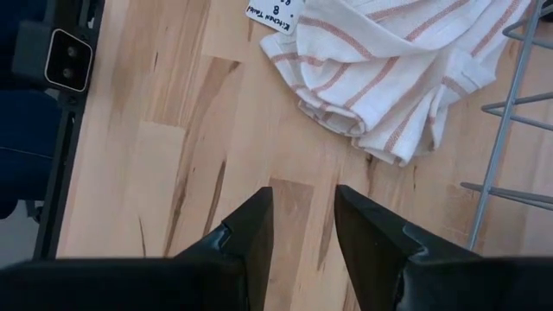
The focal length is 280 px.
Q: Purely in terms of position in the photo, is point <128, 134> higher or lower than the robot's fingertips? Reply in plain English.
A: Point <128, 134> is higher in the photo.
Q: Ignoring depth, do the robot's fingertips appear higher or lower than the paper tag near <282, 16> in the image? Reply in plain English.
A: In the image, the robot's fingertips appear lower than the paper tag near <282, 16>.
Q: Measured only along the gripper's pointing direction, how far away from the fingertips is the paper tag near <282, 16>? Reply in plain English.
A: I'd say 0.197 m.
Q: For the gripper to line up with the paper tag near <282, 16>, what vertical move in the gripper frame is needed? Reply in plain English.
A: Should be 0.086 m up.
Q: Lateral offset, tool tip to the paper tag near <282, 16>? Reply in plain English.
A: From here, 0.005 m to the left.
